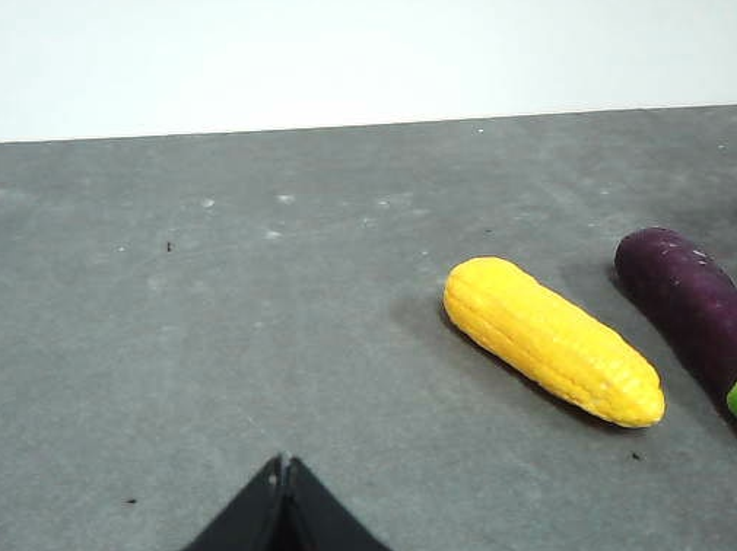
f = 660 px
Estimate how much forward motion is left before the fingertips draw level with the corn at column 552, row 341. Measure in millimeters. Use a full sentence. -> To be level with the corn at column 552, row 341, the gripper must still advance 180 mm.
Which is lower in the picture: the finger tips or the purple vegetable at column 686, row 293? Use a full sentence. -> The finger tips are lower in the picture.
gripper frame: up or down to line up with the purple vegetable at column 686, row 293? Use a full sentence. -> In the tool frame, the vertical direction toward the purple vegetable at column 686, row 293 is down.
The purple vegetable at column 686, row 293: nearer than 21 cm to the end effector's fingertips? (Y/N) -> N.
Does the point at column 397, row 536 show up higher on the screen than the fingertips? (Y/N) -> N.
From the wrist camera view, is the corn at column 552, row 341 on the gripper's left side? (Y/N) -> N.
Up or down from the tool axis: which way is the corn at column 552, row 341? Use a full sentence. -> To aim directly at the corn at column 552, row 341, the end effector must shift, in its own frame, down.
